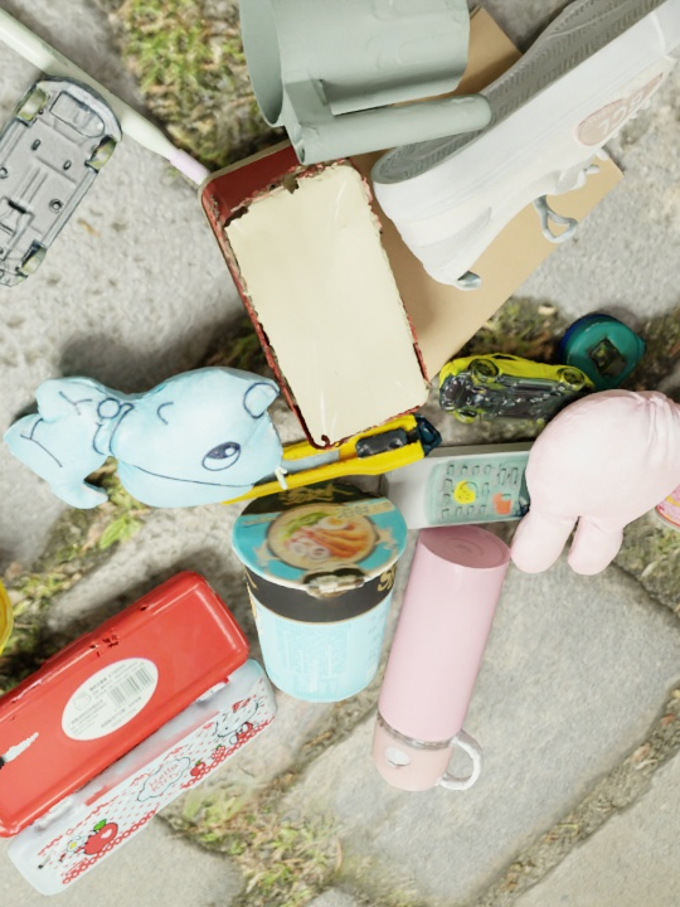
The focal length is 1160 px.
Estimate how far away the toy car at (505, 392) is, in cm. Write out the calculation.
Edge pixels: (436, 386), (593, 388)
Real size parallel to the image plane: about 10.3 cm
Size in pixels = sqrt((593 - 436)^2 + (388 - 386)^2) = 157 px
Depth = focal length * real size / size in pixels = 1160 * 10.3 / 157 = 76.1 cm
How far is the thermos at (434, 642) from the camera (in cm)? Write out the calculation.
Edge pixels: (459, 525), (422, 790)
Real size parallel to the image plane: about 19.2 cm
Size in pixels = sqrt((459 - 422)^2 + (790 - 525)^2) = 268 px
Depth = focal length * real size / size in pixels = 1160 * 19.2 / 268 = 83.1 cm
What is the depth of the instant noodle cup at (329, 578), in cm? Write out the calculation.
Edge pixels: (319, 482), (318, 702)
Real size parallel to the image plane: about 14.5 cm
Size in pixels = sqrt((319 - 318)^2 + (702 - 482)^2) = 220 px
Depth = focal length * real size / size in pixels = 1160 * 14.5 / 220 = 76.5 cm
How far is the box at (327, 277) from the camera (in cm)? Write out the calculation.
Edge pixels: (266, 150), (382, 425)
Real size parallel to the image plane: about 17.0 cm
Size in pixels = sqrt((382 - 266)^2 + (425 - 150)^2) = 298 px
Depth = focal length * real size / size in pixels = 1160 * 17.0 / 298 = 66.2 cm
